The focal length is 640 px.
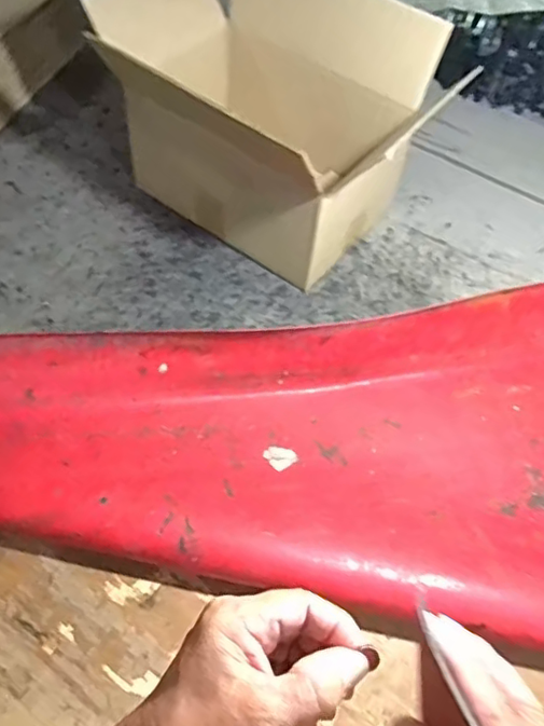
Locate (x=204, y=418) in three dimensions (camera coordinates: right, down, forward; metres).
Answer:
(-0.077, 0.062, 0.714)

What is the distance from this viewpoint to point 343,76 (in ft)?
2.750

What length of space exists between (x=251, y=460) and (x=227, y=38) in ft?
1.961

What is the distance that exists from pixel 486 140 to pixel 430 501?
0.659 m

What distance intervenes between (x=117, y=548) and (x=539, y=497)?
444mm

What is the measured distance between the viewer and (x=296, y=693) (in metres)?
0.271

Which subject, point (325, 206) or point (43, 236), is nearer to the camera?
point (325, 206)

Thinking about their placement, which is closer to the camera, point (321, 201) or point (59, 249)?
point (321, 201)

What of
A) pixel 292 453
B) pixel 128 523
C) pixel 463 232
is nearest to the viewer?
pixel 128 523

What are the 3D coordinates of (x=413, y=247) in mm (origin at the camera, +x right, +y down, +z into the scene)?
(195, -159, 907)

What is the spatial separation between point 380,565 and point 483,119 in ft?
2.669

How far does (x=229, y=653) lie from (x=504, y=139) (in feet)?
3.311

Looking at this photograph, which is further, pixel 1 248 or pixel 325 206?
pixel 1 248

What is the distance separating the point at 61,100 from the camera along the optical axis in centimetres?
105.4

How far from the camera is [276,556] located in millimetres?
584

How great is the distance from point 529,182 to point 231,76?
18.85 inches

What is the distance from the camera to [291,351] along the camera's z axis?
28.34 inches

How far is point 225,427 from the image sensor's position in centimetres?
70.9

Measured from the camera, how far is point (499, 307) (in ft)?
2.493

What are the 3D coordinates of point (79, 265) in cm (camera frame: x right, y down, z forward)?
(-25.6, -12.8, 84.4)

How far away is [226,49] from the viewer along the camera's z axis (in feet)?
2.980

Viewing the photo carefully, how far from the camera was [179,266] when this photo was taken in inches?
33.85

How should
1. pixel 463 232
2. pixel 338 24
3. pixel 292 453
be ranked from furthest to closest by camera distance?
pixel 463 232 → pixel 338 24 → pixel 292 453
